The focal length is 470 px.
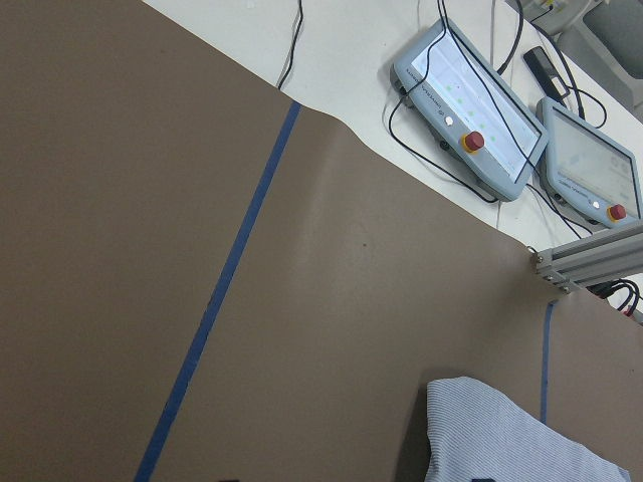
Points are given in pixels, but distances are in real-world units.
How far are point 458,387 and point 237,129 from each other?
0.34 m

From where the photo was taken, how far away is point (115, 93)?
396 millimetres

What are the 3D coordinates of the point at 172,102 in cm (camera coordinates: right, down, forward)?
(-13.4, -12.7, 42.0)

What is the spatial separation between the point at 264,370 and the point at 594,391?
1.482ft

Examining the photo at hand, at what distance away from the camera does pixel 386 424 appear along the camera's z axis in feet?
1.40

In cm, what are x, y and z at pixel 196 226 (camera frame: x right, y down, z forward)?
(-10.6, -1.5, 39.5)

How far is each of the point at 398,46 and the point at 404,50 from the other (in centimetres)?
1.3

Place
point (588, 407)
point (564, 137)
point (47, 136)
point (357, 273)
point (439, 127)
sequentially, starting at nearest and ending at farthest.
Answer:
point (47, 136) → point (357, 273) → point (588, 407) → point (439, 127) → point (564, 137)

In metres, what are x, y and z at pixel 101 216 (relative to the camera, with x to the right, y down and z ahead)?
(-0.169, -0.021, 0.359)

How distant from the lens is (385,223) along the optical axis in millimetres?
502

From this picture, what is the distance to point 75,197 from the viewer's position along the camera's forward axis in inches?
13.95

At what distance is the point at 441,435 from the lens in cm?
45.0

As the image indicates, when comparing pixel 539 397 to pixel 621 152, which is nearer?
pixel 539 397

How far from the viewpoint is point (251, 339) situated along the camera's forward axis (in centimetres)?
38.8

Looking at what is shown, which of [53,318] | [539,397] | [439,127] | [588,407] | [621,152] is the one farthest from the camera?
[621,152]

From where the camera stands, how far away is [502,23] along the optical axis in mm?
991

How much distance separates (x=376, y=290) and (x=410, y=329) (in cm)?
5.4

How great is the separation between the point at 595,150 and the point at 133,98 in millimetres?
913

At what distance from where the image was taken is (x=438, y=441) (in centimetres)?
44.6

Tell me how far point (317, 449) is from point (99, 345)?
0.19 m

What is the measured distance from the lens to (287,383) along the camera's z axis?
0.39m

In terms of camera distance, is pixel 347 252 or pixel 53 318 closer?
pixel 53 318

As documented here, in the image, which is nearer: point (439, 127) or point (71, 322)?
point (71, 322)
